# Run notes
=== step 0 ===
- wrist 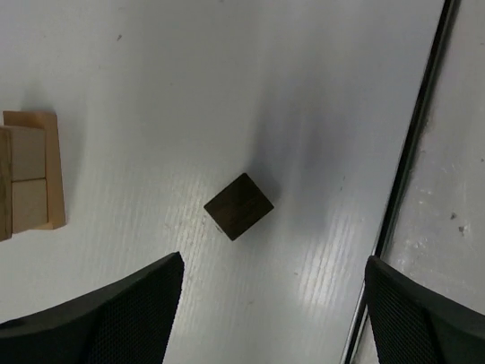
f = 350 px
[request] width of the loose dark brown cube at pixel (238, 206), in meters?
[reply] approximately 0.035 m
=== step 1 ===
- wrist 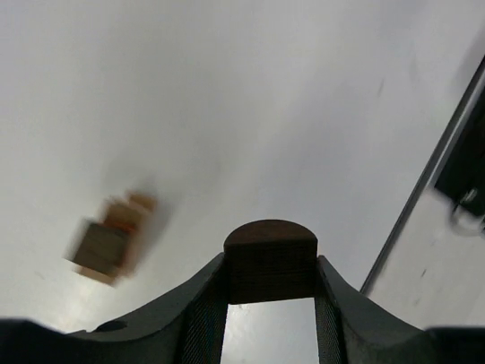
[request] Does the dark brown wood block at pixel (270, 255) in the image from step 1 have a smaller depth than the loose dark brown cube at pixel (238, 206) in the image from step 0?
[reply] yes
